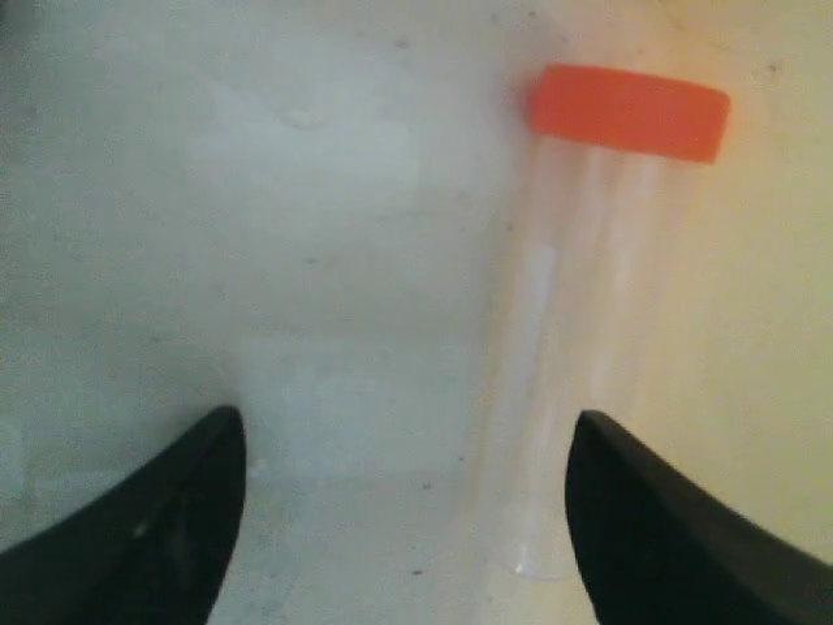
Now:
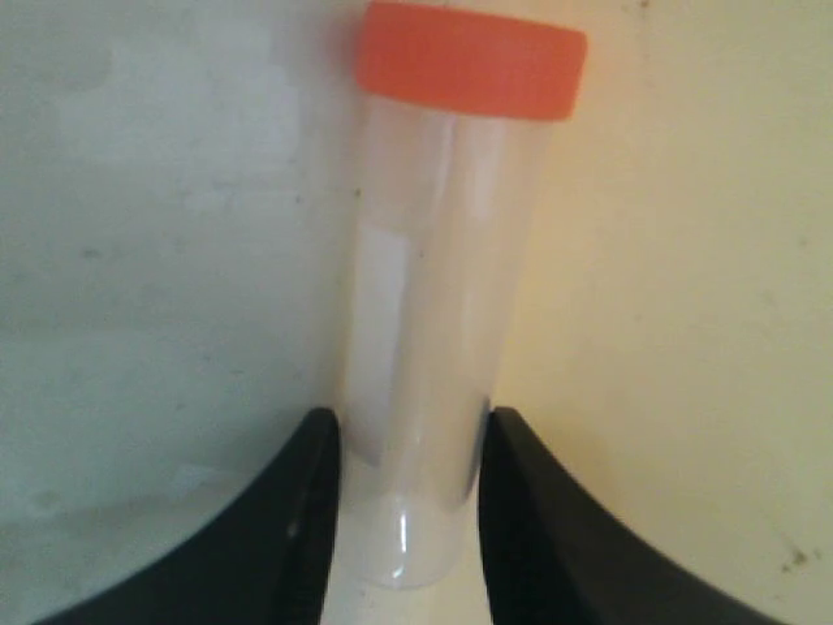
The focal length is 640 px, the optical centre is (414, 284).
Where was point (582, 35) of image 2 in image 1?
[726, 96]
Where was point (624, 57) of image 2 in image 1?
[763, 113]
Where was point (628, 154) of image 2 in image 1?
[765, 194]
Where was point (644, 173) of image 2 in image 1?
[780, 211]
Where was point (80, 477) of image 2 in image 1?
[298, 432]
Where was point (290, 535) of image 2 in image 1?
on the gripper
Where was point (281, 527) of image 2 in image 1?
on the gripper
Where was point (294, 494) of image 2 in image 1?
on the gripper
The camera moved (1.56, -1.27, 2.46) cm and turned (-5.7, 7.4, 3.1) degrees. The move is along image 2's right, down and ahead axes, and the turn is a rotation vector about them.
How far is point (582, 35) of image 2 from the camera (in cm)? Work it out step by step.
Match in image 1: (726, 96)
Lens distortion: small
Without the rotation = (726, 96) rotated by (5.7, -7.4, -3.1) degrees = (626, 22)
Disparity in x = 626 - 582 = 44 px
Pixels from centre = 626 - 414 = 212 px
Depth = (focal length * move right - pixels from centre * move ahead) / disparity = (640 * 1.56 - 212 * 2.46) / 44 = (998.4 - 521.52) / 44 = 476.88 / 44 = 10.8 cm
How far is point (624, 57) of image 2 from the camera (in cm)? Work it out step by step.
Match in image 1: (763, 113)
Lens distortion: small
Without the rotation = (763, 113) rotated by (5.7, -7.4, -3.1) degrees = (661, 39)
Disparity in x = 661 - 624 = 37 px
Pixels from centre = 661 - 414 = 247 px
Depth = (focal length * move right - pixels from centre * move ahead) / disparity = (640 * 1.56 - 247 * 2.46) / 37 = (998.4 - 607.62) / 37 = 390.78 / 37 = 10.6 cm
